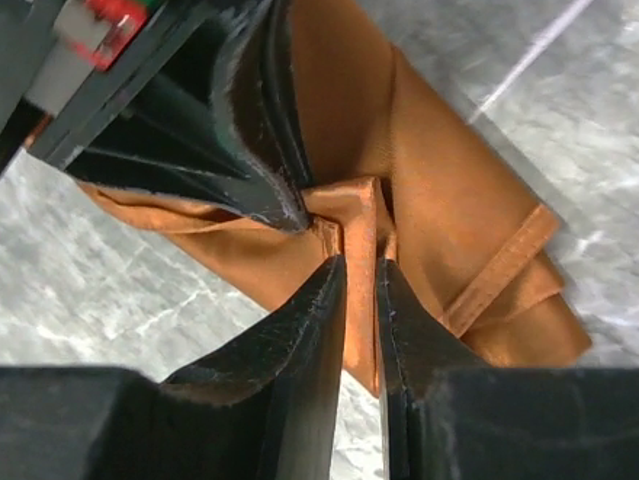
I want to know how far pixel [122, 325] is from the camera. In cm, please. approx. 28.6 cm
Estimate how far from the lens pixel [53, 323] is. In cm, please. approx. 31.3 cm
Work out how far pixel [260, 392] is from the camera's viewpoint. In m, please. approx. 0.067 m
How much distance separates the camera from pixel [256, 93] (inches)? approx. 5.4 in
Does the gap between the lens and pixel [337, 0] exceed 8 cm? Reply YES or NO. YES
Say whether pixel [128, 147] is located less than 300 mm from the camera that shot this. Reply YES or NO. YES
